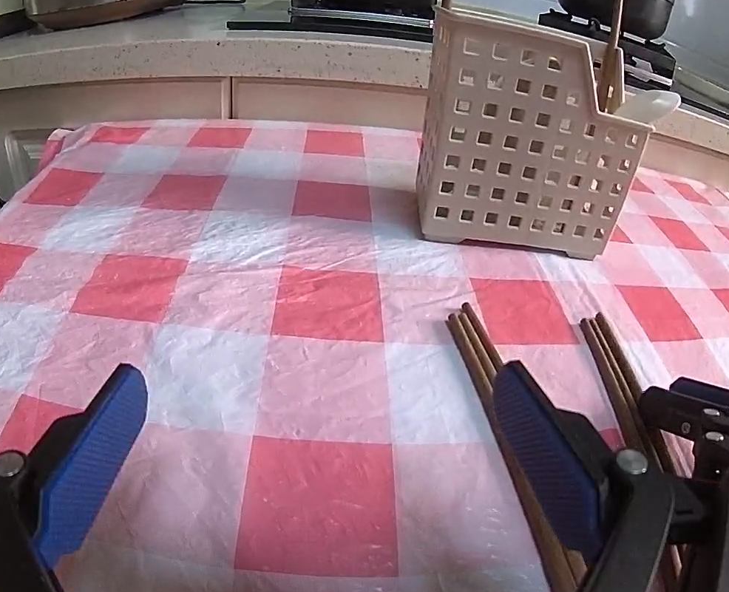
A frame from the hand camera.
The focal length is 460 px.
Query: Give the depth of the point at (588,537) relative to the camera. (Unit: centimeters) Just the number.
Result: 6.8
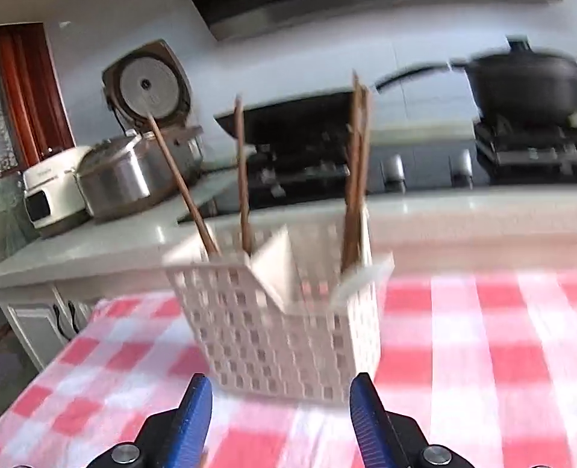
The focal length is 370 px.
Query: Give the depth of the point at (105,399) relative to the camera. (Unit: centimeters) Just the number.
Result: 35.2
